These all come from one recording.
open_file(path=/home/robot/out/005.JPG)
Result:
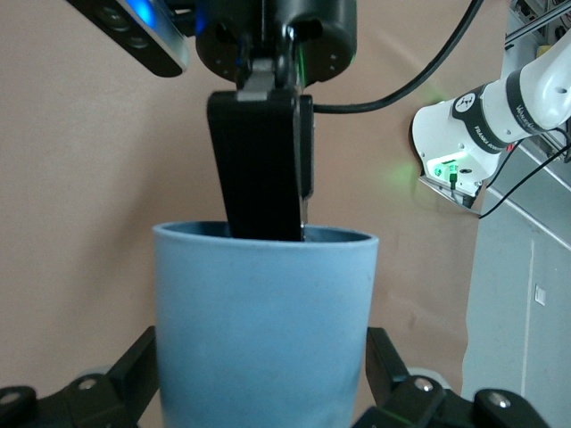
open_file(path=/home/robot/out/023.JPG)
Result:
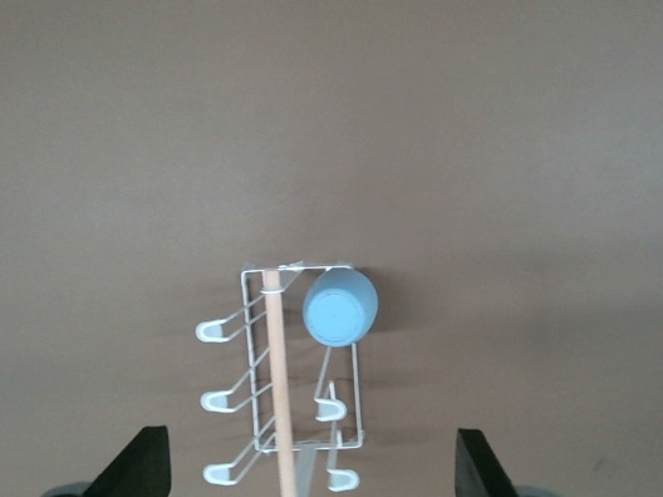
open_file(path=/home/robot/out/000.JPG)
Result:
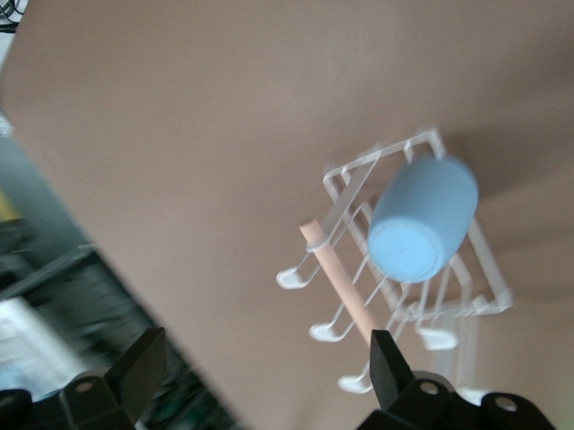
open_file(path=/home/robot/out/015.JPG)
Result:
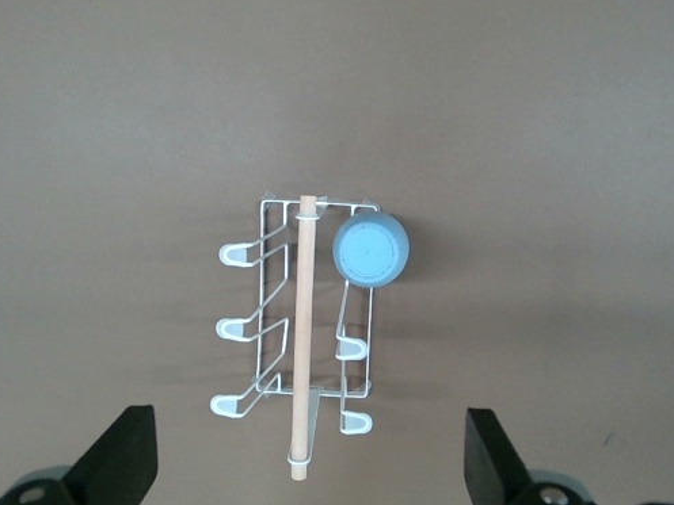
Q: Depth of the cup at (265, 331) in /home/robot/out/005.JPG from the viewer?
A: 104mm
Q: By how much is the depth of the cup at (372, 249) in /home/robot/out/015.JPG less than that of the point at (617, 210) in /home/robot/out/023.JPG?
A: 113mm
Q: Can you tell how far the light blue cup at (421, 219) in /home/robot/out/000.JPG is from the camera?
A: 222mm
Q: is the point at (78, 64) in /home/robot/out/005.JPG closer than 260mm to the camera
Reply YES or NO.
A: NO
